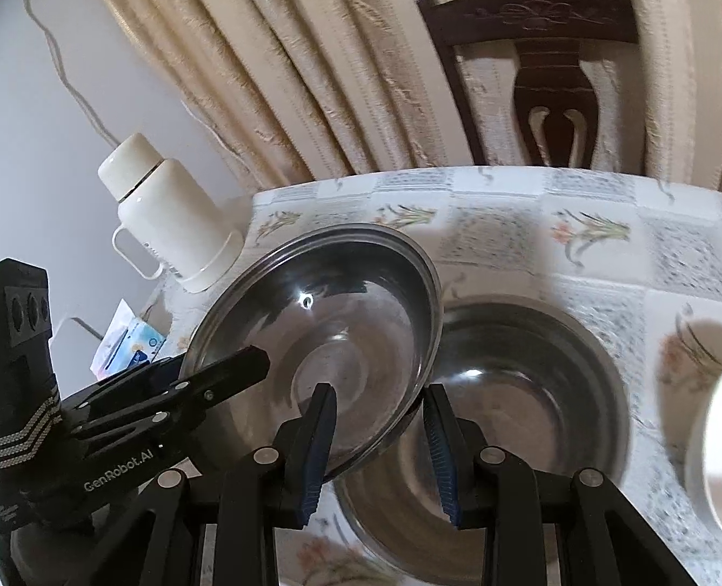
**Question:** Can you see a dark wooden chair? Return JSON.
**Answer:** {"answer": true}

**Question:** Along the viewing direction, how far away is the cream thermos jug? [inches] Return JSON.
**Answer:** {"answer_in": 14.7}

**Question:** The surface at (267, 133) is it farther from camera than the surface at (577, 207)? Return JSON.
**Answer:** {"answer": true}

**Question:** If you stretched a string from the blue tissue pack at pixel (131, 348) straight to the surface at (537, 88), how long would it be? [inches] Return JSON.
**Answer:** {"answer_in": 29.6}

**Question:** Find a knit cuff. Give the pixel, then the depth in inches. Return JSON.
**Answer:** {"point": null, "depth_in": null}

